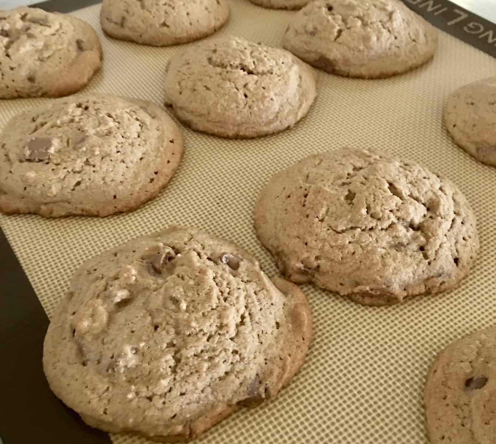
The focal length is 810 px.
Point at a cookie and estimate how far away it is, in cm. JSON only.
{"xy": [367, 226], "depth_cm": 25.8}
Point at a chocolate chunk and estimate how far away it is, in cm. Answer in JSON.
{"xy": [253, 394], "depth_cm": 23.2}
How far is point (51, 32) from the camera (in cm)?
33.0
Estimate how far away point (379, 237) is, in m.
0.257
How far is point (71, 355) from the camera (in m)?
0.233
